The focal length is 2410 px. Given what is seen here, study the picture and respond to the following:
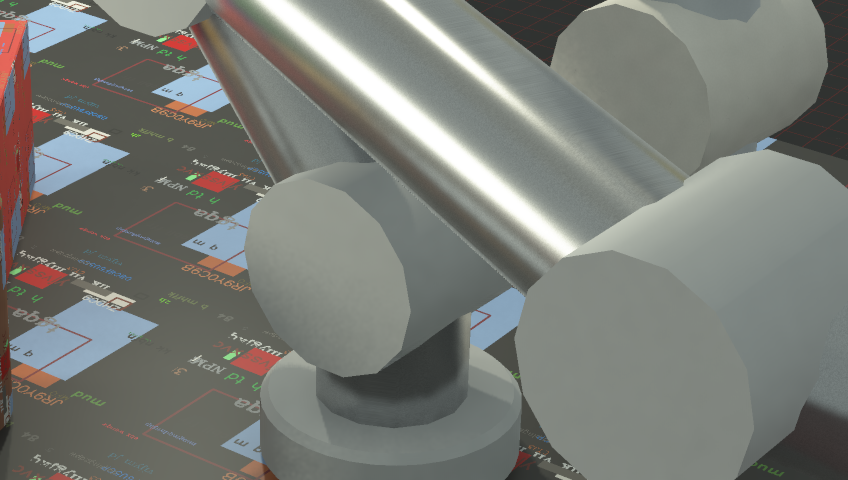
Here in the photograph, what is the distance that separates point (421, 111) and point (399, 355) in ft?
0.606

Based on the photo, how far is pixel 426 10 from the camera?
3.174ft

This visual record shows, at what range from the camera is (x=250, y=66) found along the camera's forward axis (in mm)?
1091

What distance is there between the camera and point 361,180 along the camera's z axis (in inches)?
42.15

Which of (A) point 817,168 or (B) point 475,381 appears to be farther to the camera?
(B) point 475,381

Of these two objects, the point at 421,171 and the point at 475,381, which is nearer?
the point at 421,171

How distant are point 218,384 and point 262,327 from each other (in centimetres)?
6.3

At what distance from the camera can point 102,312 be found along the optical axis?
128.9 cm

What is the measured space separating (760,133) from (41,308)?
1.306ft

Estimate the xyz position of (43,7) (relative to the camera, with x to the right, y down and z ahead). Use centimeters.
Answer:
(-26.3, -16.1, 166.9)

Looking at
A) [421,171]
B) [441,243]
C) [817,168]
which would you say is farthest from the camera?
[441,243]

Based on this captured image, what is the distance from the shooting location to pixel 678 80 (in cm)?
111.5

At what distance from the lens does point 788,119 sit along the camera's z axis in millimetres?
1186

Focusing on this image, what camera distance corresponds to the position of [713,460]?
2.662 ft

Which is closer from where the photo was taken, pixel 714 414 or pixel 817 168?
pixel 714 414

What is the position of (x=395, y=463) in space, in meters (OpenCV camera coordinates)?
(-0.013, 0.103, 1.108)

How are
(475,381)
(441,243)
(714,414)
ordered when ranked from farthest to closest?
(475,381)
(441,243)
(714,414)

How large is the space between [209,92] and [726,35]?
50.7 centimetres

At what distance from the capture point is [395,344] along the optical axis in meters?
1.075

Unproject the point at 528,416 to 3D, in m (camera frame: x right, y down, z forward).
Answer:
(0.052, 0.088, 1.208)

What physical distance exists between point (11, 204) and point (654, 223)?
0.587 m

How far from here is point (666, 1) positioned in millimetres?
1127

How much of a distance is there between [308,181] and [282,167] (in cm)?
3.4
